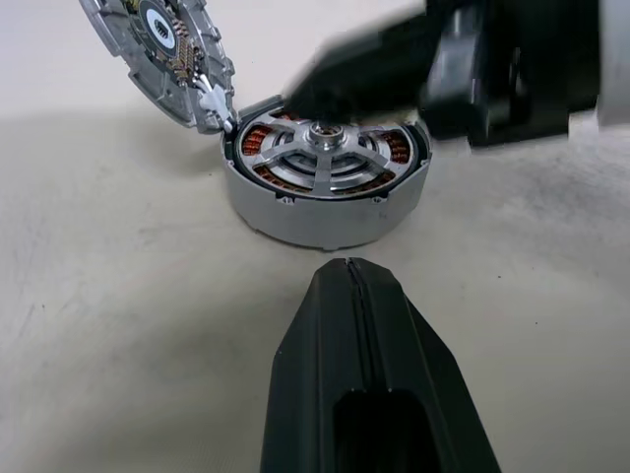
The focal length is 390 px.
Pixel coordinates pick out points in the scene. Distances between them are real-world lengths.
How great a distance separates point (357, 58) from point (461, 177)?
3.94 inches

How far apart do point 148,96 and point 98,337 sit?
3.62 inches

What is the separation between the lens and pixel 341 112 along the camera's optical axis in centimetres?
15.3

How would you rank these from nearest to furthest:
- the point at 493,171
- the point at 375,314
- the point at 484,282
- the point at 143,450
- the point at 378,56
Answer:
the point at 375,314, the point at 143,450, the point at 378,56, the point at 484,282, the point at 493,171

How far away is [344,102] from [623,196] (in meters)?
0.161

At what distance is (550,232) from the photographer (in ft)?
0.586

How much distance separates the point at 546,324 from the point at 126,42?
18.7 cm

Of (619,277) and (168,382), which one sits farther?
(619,277)

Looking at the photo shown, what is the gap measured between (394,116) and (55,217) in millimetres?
159

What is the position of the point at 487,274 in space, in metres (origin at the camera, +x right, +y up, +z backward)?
(0.072, -0.015, -0.160)

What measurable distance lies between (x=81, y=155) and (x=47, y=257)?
77mm

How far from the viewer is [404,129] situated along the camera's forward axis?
18.3 cm

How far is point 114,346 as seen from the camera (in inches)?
5.28

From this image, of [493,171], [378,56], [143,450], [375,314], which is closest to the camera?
[375,314]

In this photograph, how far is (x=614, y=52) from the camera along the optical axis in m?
0.091

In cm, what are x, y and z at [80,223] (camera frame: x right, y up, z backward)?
(-10.7, 0.7, -17.7)

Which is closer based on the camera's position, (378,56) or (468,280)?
(378,56)

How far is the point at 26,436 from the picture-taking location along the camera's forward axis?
11.3cm

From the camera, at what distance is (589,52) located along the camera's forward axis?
0.307 feet

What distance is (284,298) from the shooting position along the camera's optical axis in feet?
0.496

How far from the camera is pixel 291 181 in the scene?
16.4 centimetres

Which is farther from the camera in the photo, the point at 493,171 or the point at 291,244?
the point at 493,171

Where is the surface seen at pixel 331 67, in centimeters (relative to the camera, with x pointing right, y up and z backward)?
(0.7, 6.4, -14.4)
